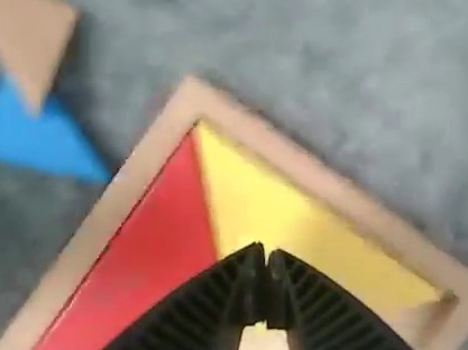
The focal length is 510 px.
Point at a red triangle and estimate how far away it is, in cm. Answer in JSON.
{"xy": [134, 260], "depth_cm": 16.4}
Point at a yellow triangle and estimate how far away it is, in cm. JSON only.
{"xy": [269, 204], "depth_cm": 16.5}
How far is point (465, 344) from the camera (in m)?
0.181
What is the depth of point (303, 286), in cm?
11.3
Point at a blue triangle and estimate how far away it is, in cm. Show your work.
Pixel: (34, 137)
Edges: (42, 172), (61, 104)
Span in pixels = sqrt((61 - 42)^2 + (172 - 104)^2) = 71 px
True span ≈ 2.2 cm
Distance = focal length * true span / span in pixels = 510 * 2.2 / 71 = 15.8 cm
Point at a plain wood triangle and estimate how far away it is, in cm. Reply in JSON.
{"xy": [17, 18], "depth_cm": 15.2}
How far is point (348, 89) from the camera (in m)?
0.169
